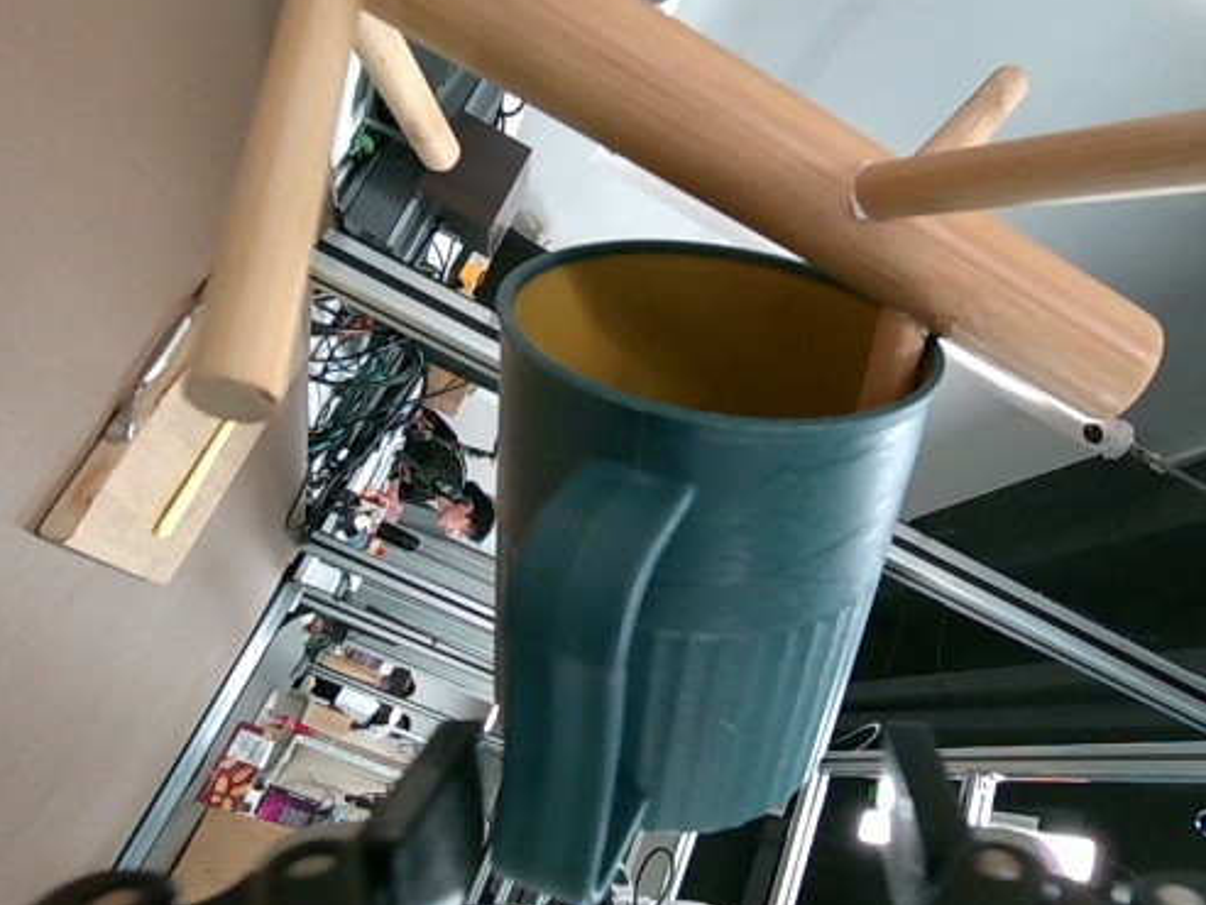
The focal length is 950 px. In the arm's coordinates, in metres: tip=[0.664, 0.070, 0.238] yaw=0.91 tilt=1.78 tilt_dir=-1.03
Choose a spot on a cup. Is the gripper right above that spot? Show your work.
Cup: at (703, 487)
Where the gripper would land: (675, 755)
Error right in the image ~ 0.049 m
Error up in the image ~ -0.005 m, after correcting for the viewing angle (in raw pixels, the point is above the landing spot)
Image right, in the arm's axes = (cos(yaw), sin(yaw)) = (cos(0.91), sin(0.91)) = (0.614, 0.790)
Image up, in the arm's axes = (-sin(yaw), cos(yaw)) = (-0.790, 0.614)
Move = error right * image right + error up * image up = 0.049 * (0.614, 0.790) + (-0.005) * (-0.790, 0.614) = (0.034, 0.036) m
New position = tip + move = (0.664, 0.070) + (0.034, 0.036) = (0.698, 0.106) m
Distance to move = sqrt(0.034**2 + 0.036**2) = 0.050 m
Lined up (within 0.02 m)? 0.050 >= 0.02, so no
